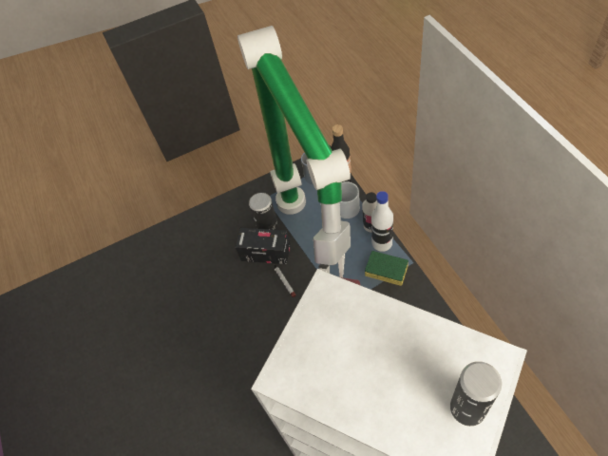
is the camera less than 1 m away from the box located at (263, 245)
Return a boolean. False
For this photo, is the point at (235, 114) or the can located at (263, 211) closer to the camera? The can located at (263, 211)
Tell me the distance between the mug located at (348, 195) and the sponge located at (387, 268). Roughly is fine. Around 0.3 m
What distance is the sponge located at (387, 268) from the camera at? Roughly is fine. Around 1.5 m
